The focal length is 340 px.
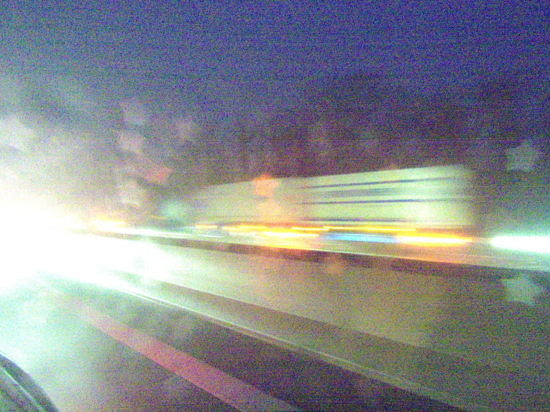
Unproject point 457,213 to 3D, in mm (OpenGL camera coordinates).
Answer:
(7716, -308, -14153)

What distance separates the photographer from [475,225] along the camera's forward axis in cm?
1367

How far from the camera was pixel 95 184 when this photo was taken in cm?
221

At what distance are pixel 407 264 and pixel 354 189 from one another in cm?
447

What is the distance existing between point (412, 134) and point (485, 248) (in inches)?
220

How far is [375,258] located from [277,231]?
682cm

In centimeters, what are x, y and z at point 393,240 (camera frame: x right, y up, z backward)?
(562, -160, -1605)

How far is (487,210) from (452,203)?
1329 mm

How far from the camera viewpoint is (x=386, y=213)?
641 inches

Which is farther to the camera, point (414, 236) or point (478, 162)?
point (414, 236)

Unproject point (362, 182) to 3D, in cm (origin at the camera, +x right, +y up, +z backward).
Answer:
(448, 118, -1723)

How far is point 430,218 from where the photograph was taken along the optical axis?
587 inches

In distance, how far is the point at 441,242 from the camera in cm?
1476

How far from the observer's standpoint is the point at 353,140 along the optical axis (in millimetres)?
62662

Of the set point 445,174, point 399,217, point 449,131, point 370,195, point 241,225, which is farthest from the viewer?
point 449,131

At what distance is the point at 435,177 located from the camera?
14781 millimetres

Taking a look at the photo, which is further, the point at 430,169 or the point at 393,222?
the point at 393,222

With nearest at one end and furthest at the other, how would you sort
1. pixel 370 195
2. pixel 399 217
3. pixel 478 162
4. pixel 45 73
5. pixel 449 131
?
pixel 45 73 < pixel 478 162 < pixel 399 217 < pixel 370 195 < pixel 449 131

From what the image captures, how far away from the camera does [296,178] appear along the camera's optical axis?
20359 millimetres

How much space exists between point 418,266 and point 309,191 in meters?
7.26

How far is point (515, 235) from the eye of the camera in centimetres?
1757

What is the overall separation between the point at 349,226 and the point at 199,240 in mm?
10977

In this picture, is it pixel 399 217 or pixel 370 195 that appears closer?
pixel 399 217
